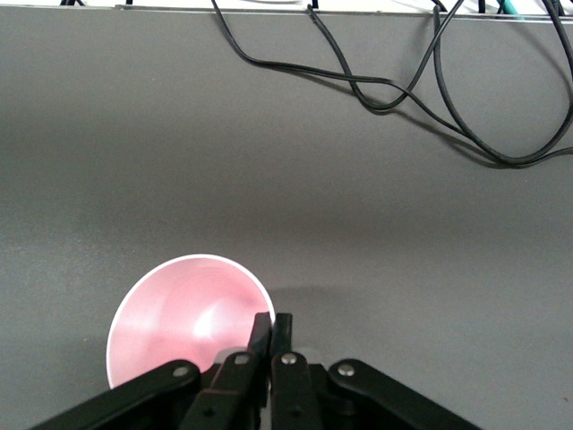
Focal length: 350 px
what is distance of the pink cup near [184, 319] to the camera
A. 9.5 cm
B. 39.9 cm
C. 81.7 cm
D. 19.5 cm
-> D.
Depth comparison between pixel [112, 274] and pixel [391, 113]: which is farther?
A. pixel [112, 274]
B. pixel [391, 113]
-> B.
please estimate depth for pixel [243, 164]
A. 55.1 cm
B. 80.8 cm
C. 25.7 cm
D. 37.6 cm
-> C.
Pixel [141, 57] — depth?
A. 57.4 cm
B. 27.5 cm
-> B.
camera to pixel [115, 176] distance pls
A. 12.8 cm
B. 25.1 cm
-> B.
Using depth, how far is the pink cup near [184, 319] from pixel [260, 109]?
A. 11.0 cm
B. 16.3 cm
-> B.
Find the depth of pixel [83, 81].
A. 26.8 cm
B. 53.7 cm
C. 107.5 cm
-> A.
How distant is pixel [115, 176] from pixel [141, 57]?
A. 4.7 cm
B. 10.1 cm
-> B.
